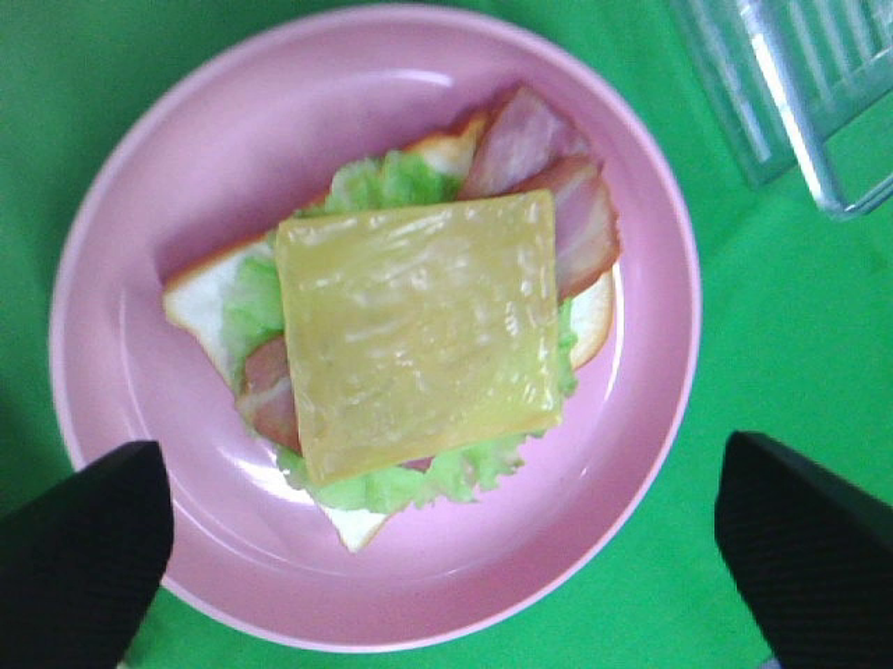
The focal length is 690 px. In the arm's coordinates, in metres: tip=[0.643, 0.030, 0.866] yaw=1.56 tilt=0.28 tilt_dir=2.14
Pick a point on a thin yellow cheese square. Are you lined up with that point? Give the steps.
Thin yellow cheese square: at (420, 307)
Where the gripper would land: (363, 339)
Gap right in the picture ≈ 0.018 m
Gap up in the picture ≈ 0.010 m
Picture right, in the arm's axes = (cos(yaw), sin(yaw)) = (cos(1.56), sin(1.56)) = (0.011, 1.000)
Picture up, in the arm's axes = (-sin(yaw), cos(yaw)) = (-1.000, 0.011)
Move = gap right × picture right + gap up × picture up = 0.018 × (0.011, 1.000) + 0.010 × (-1.000, 0.011) = (-0.010, 0.018) m
Goal = tip + move = (0.643, 0.030) + (-0.010, 0.018) = (0.633, 0.048) m
Distance to move = √((-0.010)² + 0.018²) = 0.021 m
Lined up (within 0.02 m)? 0.021 ≥ 0.02, so no
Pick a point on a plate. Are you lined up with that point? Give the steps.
Plate: at (329, 89)
Where the gripper would land: (363, 339)
Gap right in the picture ≈ -0.008 m
Gap up in the picture ≈ 0.076 m
Picture right, in the arm's axes = (cos(yaw), sin(yaw)) = (cos(1.56), sin(1.56)) = (0.011, 1.000)
Picture up, in the arm's axes = (-sin(yaw), cos(yaw)) = (-1.000, 0.011)
Move = gap right × picture right + gap up × picture up = -0.008 × (0.011, 1.000) + 0.076 × (-1.000, 0.011) = (-0.076, -0.007) m
Goal = tip + move = (0.643, 0.030) + (-0.076, -0.007) = (0.567, 0.023) m
Distance to move = √((-0.076)² + (-0.007)²) = 0.076 m
Lined up (within 0.02 m)? 0.076 ≥ 0.02, so no
